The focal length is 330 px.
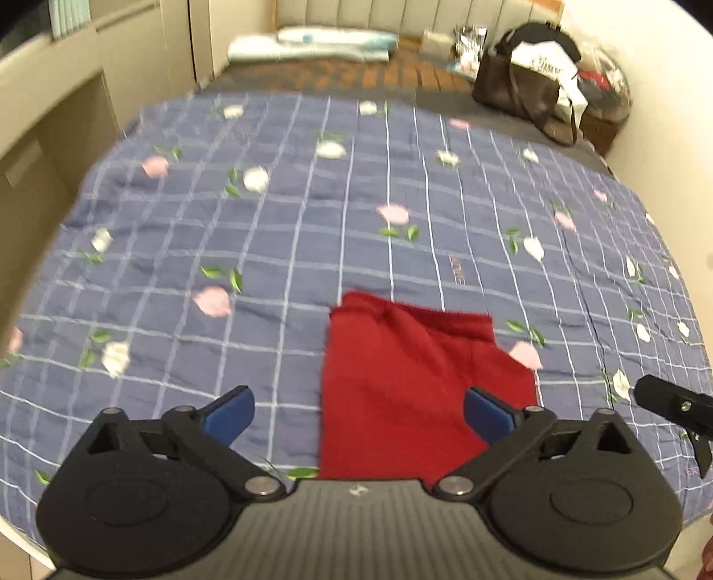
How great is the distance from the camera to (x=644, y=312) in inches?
18.81

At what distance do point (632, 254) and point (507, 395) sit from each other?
0.559 meters

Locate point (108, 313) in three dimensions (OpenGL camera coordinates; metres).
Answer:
(-0.340, -0.004, -0.354)

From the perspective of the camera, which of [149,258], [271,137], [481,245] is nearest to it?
[149,258]

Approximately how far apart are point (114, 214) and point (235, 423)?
1.763 feet

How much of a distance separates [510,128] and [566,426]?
0.997m

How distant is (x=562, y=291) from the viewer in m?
0.471

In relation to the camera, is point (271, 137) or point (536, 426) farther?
point (271, 137)

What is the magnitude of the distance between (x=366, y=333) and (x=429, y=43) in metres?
1.463

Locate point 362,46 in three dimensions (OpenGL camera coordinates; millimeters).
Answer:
(9, 961, -924)

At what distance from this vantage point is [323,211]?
1.598 feet

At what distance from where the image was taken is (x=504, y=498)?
0.053 m

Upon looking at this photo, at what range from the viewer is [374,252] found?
459 mm

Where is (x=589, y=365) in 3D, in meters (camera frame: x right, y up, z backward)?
(0.344, -0.082, -0.404)

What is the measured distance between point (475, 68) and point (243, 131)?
1.036 metres

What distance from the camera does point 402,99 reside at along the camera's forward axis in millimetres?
807

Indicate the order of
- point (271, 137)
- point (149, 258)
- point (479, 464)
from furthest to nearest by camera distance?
1. point (271, 137)
2. point (149, 258)
3. point (479, 464)

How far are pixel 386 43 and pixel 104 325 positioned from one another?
1.238 metres

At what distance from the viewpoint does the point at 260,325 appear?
0.381 meters

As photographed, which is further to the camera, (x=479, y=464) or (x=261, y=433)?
(x=261, y=433)

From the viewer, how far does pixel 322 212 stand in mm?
485

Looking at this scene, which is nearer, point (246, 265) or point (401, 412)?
point (401, 412)

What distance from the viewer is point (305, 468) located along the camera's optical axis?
30.5 centimetres
